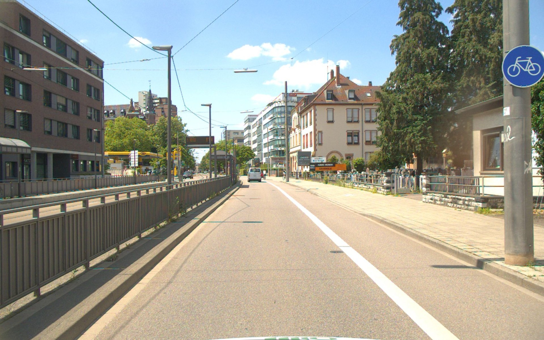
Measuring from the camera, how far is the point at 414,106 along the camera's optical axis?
1264 inches

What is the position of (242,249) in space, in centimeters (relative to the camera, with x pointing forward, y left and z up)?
(870, 65, -148)

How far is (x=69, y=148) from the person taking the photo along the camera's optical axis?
55898mm

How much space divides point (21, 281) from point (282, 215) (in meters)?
11.7

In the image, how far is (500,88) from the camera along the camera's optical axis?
106ft

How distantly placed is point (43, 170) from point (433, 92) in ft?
147

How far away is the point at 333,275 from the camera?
6533 mm

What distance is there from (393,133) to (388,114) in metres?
1.47

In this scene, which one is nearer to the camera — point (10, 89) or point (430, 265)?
point (430, 265)

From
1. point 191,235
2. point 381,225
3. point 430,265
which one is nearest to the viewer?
point 430,265

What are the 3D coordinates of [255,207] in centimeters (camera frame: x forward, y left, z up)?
(1930, 89, -163)

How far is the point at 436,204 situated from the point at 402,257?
9986 millimetres

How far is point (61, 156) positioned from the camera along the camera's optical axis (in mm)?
53801

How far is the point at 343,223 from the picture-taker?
13.3m

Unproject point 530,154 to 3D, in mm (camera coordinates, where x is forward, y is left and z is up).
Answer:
(14465, -8042, 382)

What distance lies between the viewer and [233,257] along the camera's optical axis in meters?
7.88

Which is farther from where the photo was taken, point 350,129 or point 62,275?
point 350,129

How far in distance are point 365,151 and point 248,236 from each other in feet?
211

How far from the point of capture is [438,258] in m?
7.91

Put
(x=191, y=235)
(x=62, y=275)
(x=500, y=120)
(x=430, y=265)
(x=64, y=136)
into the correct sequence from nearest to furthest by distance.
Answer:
(x=62, y=275) < (x=430, y=265) < (x=191, y=235) < (x=500, y=120) < (x=64, y=136)

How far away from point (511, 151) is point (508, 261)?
40.9 ft

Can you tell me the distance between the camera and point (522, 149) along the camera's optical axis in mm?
14958

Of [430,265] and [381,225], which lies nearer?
[430,265]
